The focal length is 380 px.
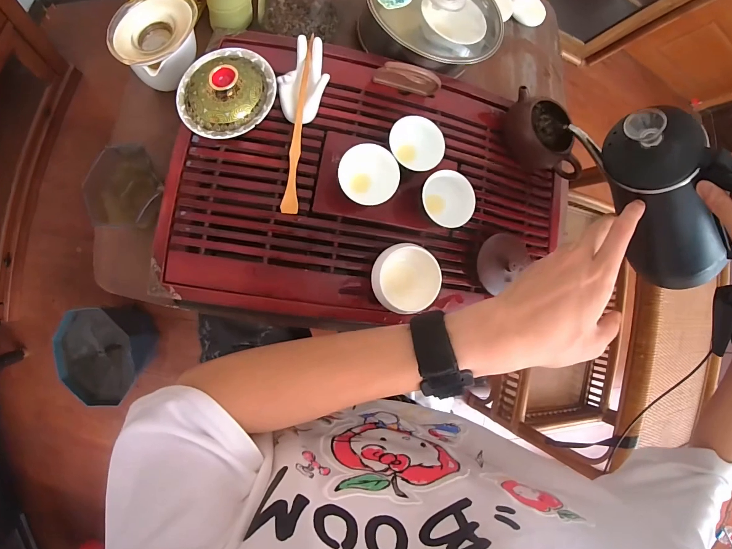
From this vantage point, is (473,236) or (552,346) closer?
(552,346)

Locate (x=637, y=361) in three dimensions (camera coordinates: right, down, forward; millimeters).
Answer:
(513, 169, 576)

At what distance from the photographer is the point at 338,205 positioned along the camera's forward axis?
357 millimetres

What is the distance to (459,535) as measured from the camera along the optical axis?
190mm

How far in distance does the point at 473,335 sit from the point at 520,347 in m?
0.032

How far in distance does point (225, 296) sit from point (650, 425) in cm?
80.4

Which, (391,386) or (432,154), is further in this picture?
(432,154)

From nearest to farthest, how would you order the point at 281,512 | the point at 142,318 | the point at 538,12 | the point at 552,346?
the point at 281,512, the point at 552,346, the point at 538,12, the point at 142,318

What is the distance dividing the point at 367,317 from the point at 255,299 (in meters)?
0.106

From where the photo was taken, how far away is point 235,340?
1.566 feet

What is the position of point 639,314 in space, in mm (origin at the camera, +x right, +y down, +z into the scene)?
(522, 79, 589)

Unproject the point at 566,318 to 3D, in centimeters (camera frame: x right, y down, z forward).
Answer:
(13.2, 2.9, 22.5)

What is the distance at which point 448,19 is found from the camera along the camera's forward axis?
15.21 inches

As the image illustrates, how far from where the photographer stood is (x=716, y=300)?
0.758ft

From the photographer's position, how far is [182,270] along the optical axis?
1.040 ft

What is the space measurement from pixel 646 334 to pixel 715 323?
390 millimetres

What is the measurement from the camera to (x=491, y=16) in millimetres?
364

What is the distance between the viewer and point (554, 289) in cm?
23.5

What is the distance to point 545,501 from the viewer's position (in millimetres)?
242

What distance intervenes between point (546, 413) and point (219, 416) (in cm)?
117.7

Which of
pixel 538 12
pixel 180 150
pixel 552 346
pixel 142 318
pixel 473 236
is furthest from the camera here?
pixel 142 318

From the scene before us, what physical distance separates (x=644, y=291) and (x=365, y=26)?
65.0cm
